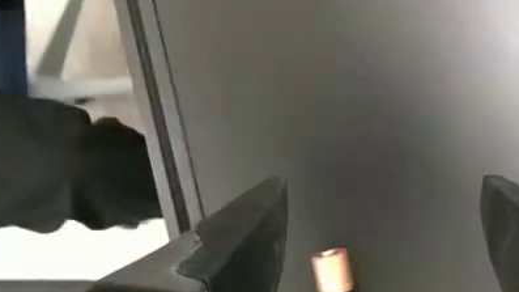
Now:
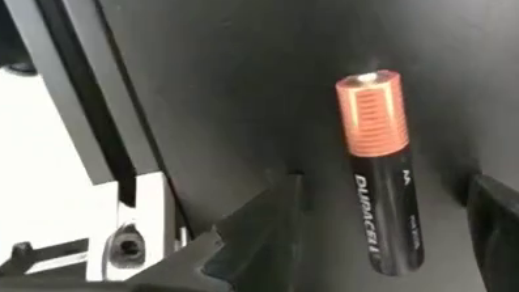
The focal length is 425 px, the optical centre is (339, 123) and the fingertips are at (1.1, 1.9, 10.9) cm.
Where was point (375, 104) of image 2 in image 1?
[333, 265]
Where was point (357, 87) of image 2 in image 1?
[322, 258]
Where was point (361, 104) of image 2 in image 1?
[324, 266]
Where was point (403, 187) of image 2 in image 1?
out of view
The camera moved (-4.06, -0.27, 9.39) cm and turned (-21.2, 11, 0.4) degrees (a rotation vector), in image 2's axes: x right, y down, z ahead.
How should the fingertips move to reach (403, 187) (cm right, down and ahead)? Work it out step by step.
In image 1: out of view, so can't triangulate
Estimated depth ≈ 9.7 cm
Right of the camera = (x − centre x) × depth / focal length = (403 − 339) × 9.7 / 425 = 1.5 cm
Down from the camera = (y − centre y) × depth / focal length = (187 − 123) × 9.7 / 425 = 1.5 cm
From the fingertips = (right, down, depth) − fingertips = (1.5, 1.5, 9.7) − (1.1, 1.9, 10.9) = (0.4, -0.4, -1.2) cm
If I closed now, would that point be between the fingertips? yes
